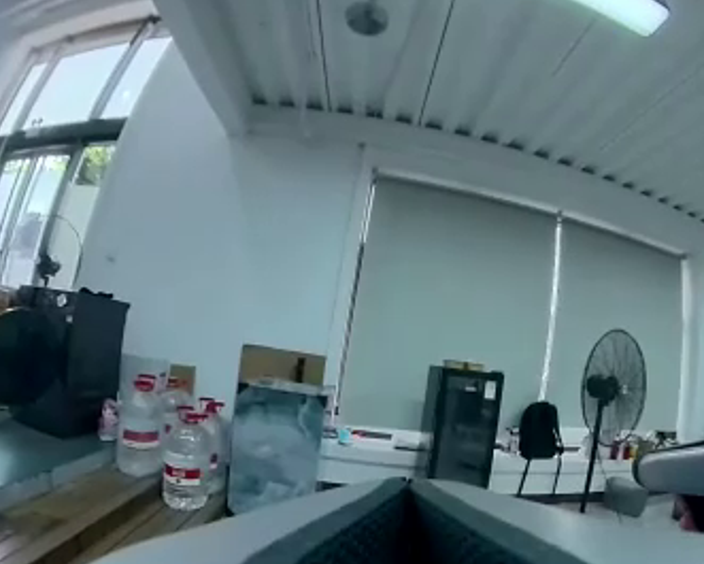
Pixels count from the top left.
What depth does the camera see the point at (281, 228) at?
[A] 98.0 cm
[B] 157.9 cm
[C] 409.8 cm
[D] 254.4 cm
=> D
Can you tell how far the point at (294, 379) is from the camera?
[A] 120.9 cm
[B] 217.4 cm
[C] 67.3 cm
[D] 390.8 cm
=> B
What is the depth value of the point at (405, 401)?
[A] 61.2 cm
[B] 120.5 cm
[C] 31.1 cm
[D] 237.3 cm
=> D
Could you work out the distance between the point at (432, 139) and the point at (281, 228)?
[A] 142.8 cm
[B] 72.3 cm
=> A
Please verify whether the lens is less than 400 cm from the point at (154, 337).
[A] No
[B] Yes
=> B
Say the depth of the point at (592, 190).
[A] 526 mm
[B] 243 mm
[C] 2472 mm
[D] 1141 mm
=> C
